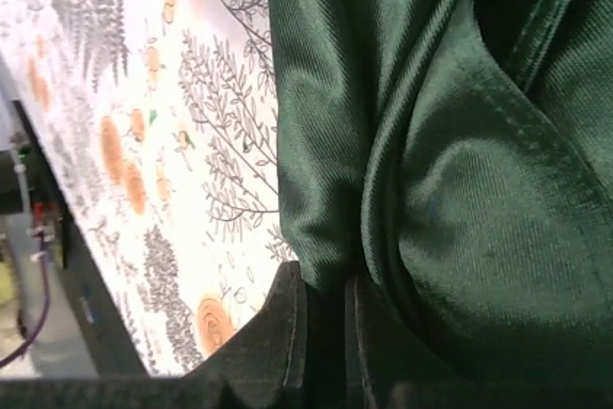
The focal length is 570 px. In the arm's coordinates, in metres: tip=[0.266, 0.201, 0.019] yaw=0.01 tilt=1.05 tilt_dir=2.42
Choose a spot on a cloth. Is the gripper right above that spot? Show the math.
Cloth: at (538, 51)
Spot straight below the gripper: (366, 266)
Gap right in the picture ≈ 0.051 m
Gap up in the picture ≈ 0.057 m
Picture right, in the arm's axes = (cos(yaw), sin(yaw)) = (cos(0.01), sin(0.01)) = (1.000, 0.010)
Picture up, in the arm's axes = (-sin(yaw), cos(yaw)) = (-0.010, 1.000)
Move = gap right × picture right + gap up × picture up = 0.051 × (1.000, 0.010) + 0.057 × (-0.010, 1.000) = (0.050, 0.058) m
New position = tip + move = (0.266, 0.201) + (0.050, 0.058) = (0.316, 0.259) m
Distance to move = √(0.050² + 0.058²) = 0.077 m
Lined up (within 0.02 m)? 0.077 ≥ 0.02, so no
